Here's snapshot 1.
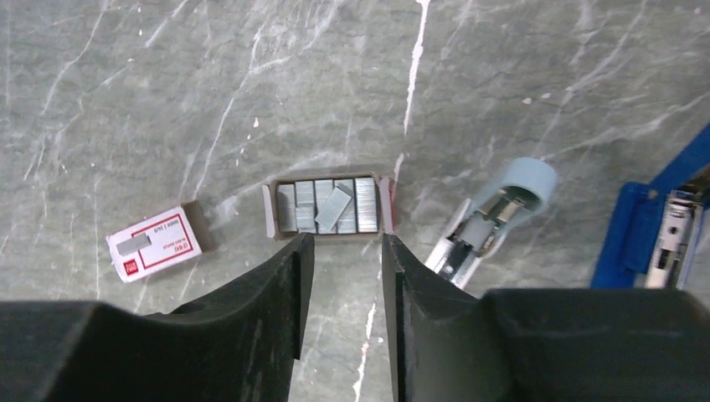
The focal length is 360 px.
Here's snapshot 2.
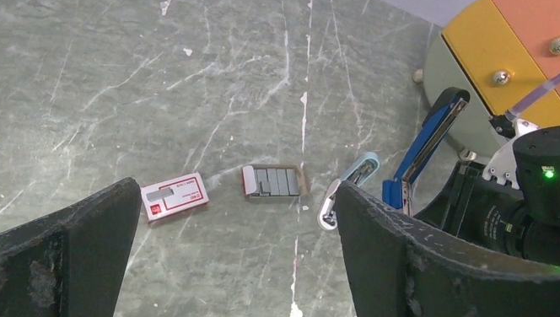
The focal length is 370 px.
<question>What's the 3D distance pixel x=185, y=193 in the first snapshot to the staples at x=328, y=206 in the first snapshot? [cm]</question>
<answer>Roughly 11.1 centimeters in a straight line.</answer>
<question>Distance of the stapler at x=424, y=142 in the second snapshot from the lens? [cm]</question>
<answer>Estimated at 49.5 centimeters.</answer>
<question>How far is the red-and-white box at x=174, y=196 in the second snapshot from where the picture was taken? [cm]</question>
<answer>Roughly 38.8 centimeters.</answer>
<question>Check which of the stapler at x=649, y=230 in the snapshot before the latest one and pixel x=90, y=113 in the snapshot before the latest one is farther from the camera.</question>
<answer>Pixel x=90, y=113 in the snapshot before the latest one, I'd say.</answer>
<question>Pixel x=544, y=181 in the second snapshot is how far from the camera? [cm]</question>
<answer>28.0 centimeters, roughly.</answer>
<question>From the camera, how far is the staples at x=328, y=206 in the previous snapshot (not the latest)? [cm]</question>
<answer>It's roughly 23.1 centimeters from the lens.</answer>
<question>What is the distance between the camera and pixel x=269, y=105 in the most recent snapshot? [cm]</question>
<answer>Pixel x=269, y=105 in the most recent snapshot sits about 50.5 centimeters away.</answer>
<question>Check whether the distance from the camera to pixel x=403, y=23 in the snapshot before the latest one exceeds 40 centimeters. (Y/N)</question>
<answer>N</answer>
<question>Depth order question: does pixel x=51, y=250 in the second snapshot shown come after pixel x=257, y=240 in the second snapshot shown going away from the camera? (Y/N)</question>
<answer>N</answer>
